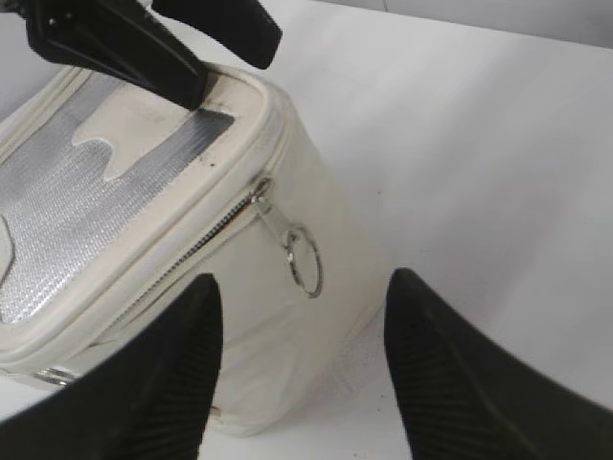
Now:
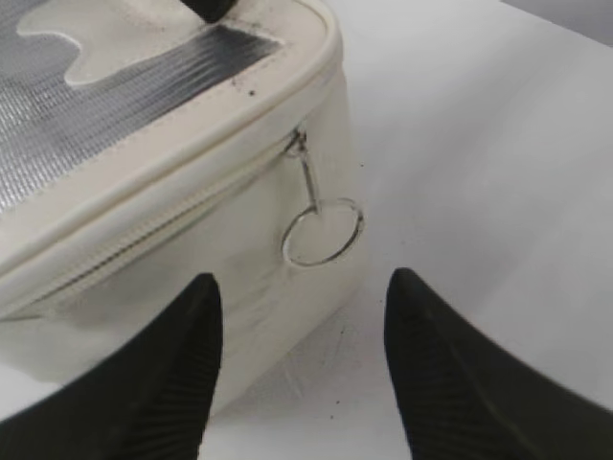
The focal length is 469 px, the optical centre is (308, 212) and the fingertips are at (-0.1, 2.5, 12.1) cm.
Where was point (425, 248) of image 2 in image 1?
[442, 253]
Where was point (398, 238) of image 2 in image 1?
[417, 247]
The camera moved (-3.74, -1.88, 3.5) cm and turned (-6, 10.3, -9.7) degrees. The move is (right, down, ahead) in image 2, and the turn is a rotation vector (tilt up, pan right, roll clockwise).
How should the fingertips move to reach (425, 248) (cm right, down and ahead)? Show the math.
Match in image 1: (442, 253)
Lens distortion: small
Corrected for the turn = (442, 253) rotated by (6, -10.3, 9.7) degrees = (350, 218)
Shift in x = 350 − 425 = -75 px
Pixels from centre = 350 − 308 = 42 px
Depth = (focal length × move right − pixels from centre × move ahead) / shift = (469 × (-3.74) − 42 × 3.5) / (-75) = (-1754.06 − 147) / (-75) = -1901.06 / (-75) = 25.3 cm
Right of the camera = (x − centre x) × depth / focal length = (425 − 308) × 25.3 / 469 = 6.3 cm
Down from the camera = (y − centre y) × depth / focal length = (248 − 212) × 25.3 / 469 = 1.9 cm
From the fingertips = (right, down, depth) − fingertips = (6.3, 1.9, 25.3) − (-0.1, 2.5, 12.1) = (6.4, -0.6, 13.2) cm
Is that point where the fingertips would close? no
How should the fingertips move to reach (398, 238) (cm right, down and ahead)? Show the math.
Match in image 1: (417, 247)
Lens distortion: small
Corrected for the turn = (417, 247) rotated by (6, -10.3, 9.7) degrees = (328, 208)
Shift in x = 328 − 398 = -70 px
Pixels from centre = 328 − 308 = 20 px
Depth = (focal length × move right − pixels from centre × move ahead) / shift = (469 × (-3.74) − 20 × 3.5) / (-70) = (-1754.06 − 70) / (-70) = -1824.06 / (-70) = 26.1 cm
Right of the camera = (x − centre x) × depth / focal length = (398 − 308) × 26.1 / 469 = 5.0 cm
Down from the camera = (y − centre y) × depth / focal length = (238 − 212) × 26.1 / 469 = 1.4 cm
From the fingertips = (right, down, depth) − fingertips = (5.0, 1.4, 26.1) − (-0.1, 2.5, 12.1) = (5.1, -1.1, 14.0) cm
Is that point where the fingertips would close? no
